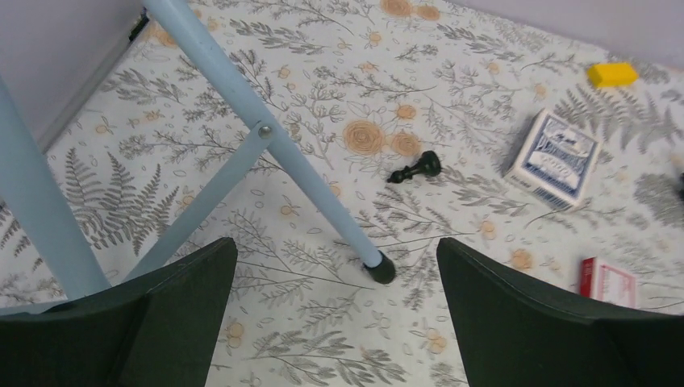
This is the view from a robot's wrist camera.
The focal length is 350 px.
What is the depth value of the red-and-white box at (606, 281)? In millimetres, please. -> 276 millimetres
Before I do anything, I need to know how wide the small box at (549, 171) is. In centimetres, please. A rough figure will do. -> 6 centimetres
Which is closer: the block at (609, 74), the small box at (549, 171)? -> the small box
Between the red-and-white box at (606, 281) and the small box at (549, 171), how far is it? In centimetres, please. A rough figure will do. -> 10 centimetres
